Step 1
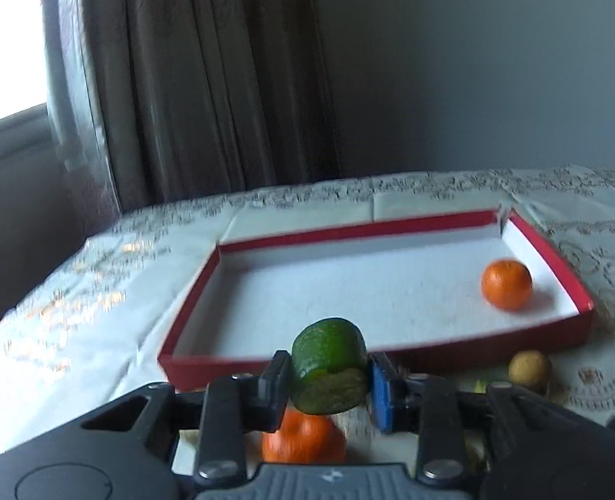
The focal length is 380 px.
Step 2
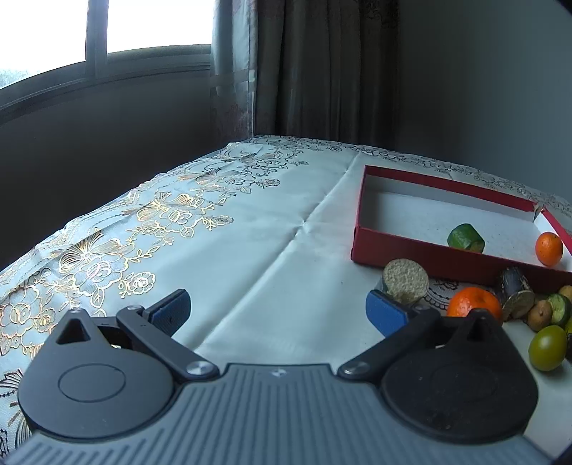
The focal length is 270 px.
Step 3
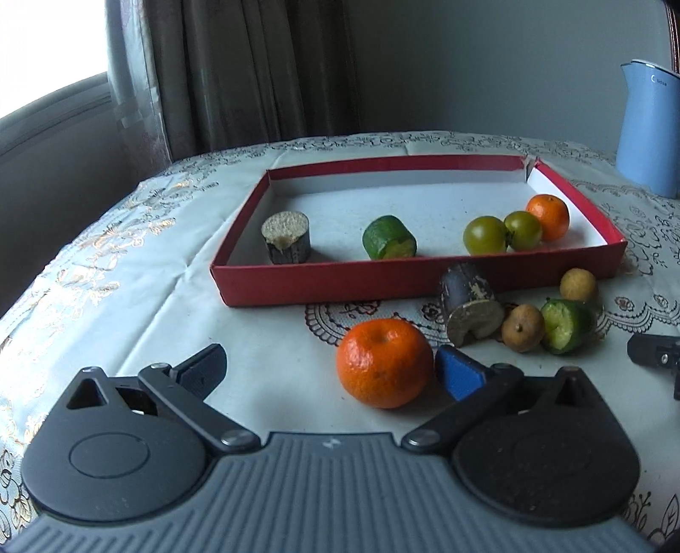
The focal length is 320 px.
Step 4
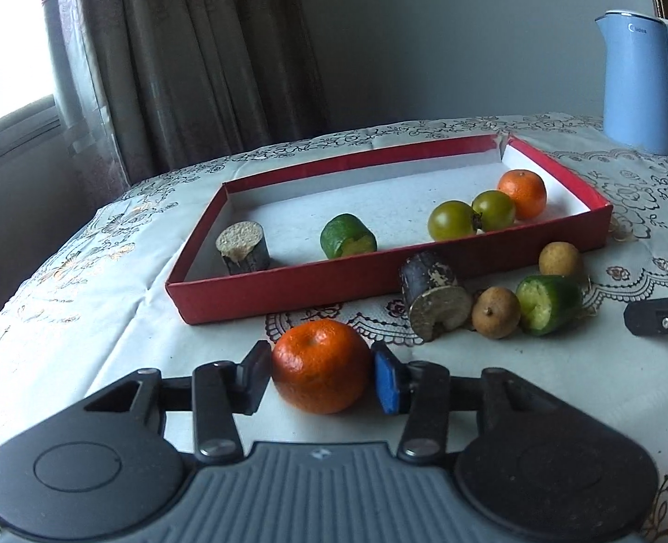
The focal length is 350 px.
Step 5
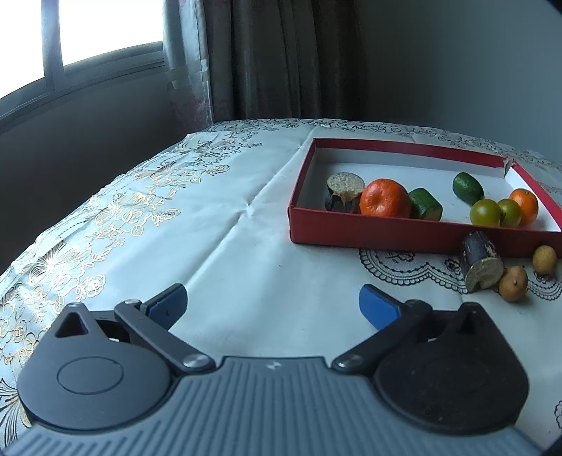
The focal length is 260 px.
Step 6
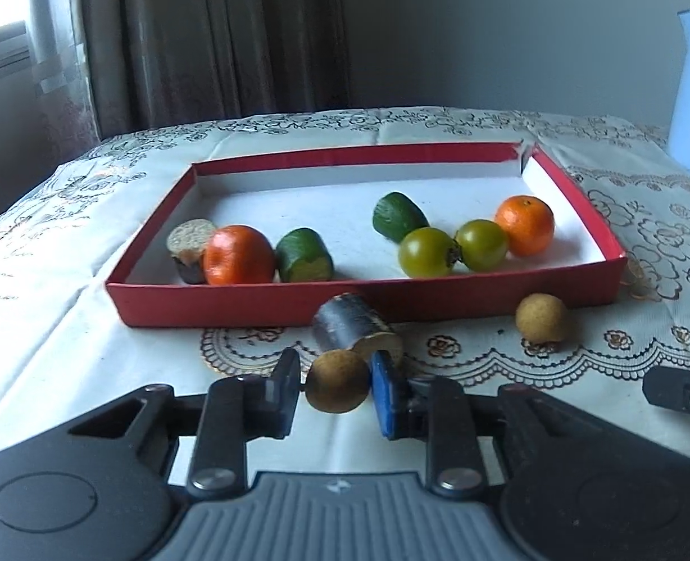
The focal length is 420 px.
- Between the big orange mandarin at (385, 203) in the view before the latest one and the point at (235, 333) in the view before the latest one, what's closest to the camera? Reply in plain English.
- The point at (235, 333) in the view before the latest one is nearer the lens.
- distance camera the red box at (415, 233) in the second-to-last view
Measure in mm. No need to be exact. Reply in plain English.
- It's 178 millimeters away.
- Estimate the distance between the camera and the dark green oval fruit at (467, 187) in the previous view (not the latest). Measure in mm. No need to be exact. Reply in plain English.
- Its depth is about 220 millimeters.
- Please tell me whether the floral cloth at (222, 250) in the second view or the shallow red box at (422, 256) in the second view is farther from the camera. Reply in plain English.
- The floral cloth, I'd say.
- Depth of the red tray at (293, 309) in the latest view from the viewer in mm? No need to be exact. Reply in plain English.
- 220 millimeters or so.
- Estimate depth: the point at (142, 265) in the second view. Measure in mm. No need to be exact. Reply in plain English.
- 216 millimeters.
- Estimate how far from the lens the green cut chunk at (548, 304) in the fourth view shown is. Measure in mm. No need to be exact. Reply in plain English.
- About 147 millimeters from the camera.
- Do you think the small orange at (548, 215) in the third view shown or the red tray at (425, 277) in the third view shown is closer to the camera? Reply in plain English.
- The red tray is closer to the camera.
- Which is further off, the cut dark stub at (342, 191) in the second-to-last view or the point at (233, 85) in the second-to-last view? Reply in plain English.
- The point at (233, 85) in the second-to-last view sits farther back.
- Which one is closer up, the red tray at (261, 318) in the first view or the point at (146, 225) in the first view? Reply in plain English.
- The nearer one is the red tray at (261, 318) in the first view.
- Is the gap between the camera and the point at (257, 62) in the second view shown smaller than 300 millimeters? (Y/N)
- N
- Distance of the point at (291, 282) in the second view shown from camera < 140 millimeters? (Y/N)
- N
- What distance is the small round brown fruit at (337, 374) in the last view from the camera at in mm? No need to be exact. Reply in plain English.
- Its depth is about 134 millimeters.
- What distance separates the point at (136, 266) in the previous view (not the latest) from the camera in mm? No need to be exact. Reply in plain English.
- 206 millimeters from the camera.
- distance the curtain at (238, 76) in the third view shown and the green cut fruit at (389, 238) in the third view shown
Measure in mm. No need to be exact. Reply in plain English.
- Close to 744 millimeters.
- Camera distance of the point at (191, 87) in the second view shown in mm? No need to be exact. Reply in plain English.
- The camera is 712 millimeters from the point at (191, 87) in the second view shown.
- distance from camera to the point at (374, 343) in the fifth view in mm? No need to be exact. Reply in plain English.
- Estimated at 68 millimeters.
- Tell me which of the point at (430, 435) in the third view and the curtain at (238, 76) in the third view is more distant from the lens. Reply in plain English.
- The curtain at (238, 76) in the third view is further.
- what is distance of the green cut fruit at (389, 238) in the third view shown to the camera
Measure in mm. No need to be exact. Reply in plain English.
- The camera is 202 millimeters from the green cut fruit at (389, 238) in the third view shown.
